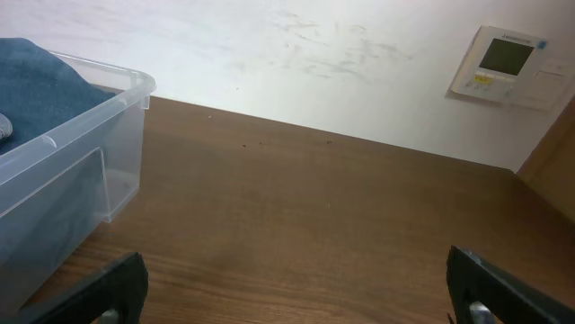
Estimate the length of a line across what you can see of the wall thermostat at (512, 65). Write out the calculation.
True span ≈ 13.2 cm
Edges: (504, 103), (520, 33)
Span in the image = √((520 − 504)² + (103 − 33)²) = 72 px
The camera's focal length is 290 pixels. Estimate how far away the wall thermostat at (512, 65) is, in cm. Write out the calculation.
Depth = focal length × true span / span in the image = 290 × 13.2 / 72 = 53.2 cm
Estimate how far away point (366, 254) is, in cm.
35.0
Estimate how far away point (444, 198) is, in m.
0.502
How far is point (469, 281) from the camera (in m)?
0.073
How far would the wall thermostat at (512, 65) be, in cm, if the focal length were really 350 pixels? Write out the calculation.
Depth = focal length × true span / span in the image = 350 × 13.2 / 72 = 64.2 cm
